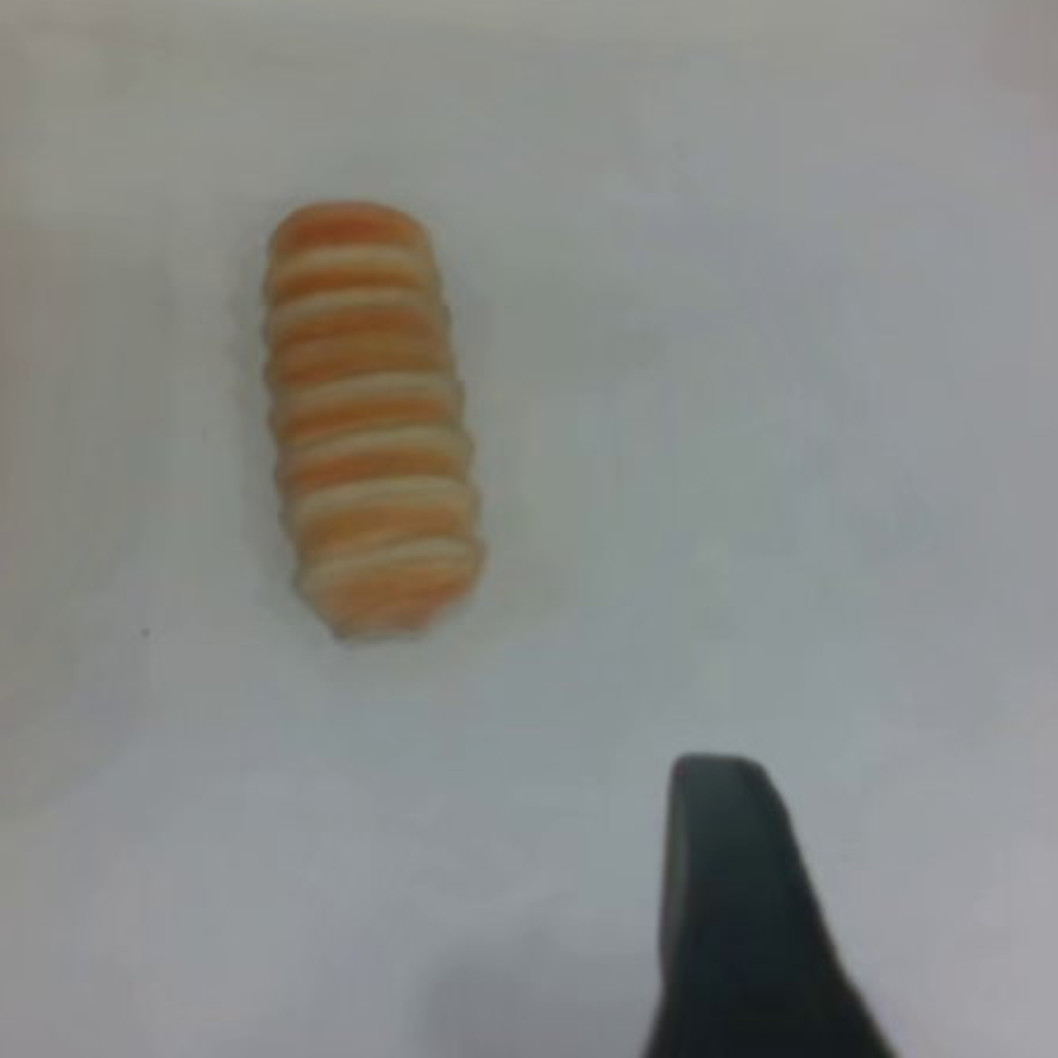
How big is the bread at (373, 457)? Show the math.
Physical span: about 14.1 cm
Endpoints: (342, 203), (395, 628)
Span in pixels = sqrt((395 - 342)^2 + (628 - 203)^2) = 428 px
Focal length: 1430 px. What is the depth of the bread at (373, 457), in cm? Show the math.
Depth = focal length * physical span / span in pixels = 1430 * 14.1 / 428 = 47.1 cm
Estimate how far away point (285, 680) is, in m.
0.455
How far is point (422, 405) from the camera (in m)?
0.446
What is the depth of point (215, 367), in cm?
48.7
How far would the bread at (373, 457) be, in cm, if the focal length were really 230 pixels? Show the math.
Depth = focal length * physical span / span in pixels = 230 * 14.1 / 428 = 7.6 cm
